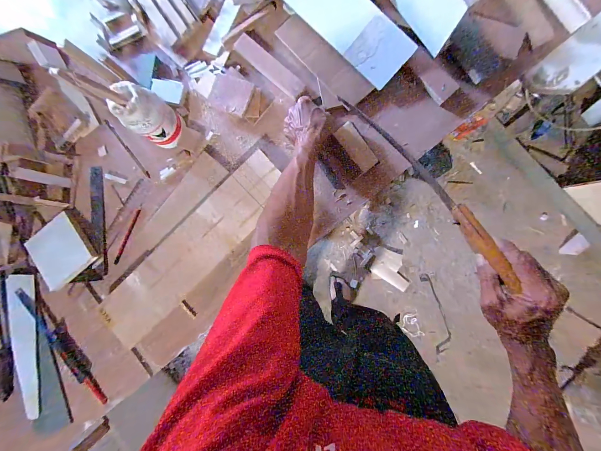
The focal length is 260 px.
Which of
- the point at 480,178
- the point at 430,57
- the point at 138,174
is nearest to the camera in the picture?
the point at 430,57

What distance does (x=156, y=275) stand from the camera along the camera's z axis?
51.8 centimetres

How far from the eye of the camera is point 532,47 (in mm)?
500

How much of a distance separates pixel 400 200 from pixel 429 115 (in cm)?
73.5

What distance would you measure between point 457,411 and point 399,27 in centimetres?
145.9

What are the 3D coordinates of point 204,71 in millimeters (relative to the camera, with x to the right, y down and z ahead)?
(-207, -332, 554)

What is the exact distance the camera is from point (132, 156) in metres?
0.565

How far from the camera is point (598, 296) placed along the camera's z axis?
3.896 ft

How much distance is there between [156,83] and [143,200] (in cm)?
24.9

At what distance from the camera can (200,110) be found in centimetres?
55.7

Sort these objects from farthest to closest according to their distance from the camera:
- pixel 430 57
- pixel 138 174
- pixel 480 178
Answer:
pixel 480 178 > pixel 138 174 > pixel 430 57

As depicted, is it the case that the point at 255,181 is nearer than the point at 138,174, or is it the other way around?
the point at 255,181

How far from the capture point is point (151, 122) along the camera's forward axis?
0.463m

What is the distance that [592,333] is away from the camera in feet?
3.826

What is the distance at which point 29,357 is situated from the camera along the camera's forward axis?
552 mm

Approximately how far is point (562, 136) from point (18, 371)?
2.028 meters

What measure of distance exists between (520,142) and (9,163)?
1775 mm

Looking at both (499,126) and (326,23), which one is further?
(499,126)

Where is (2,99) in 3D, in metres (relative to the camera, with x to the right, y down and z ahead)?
(-0.638, -0.269, 0.548)

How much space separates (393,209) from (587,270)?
967 mm

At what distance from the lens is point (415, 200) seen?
119.9 cm

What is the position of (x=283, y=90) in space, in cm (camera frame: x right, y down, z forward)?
(-3.6, -28.1, 53.3)

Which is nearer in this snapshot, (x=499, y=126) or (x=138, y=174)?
(x=138, y=174)
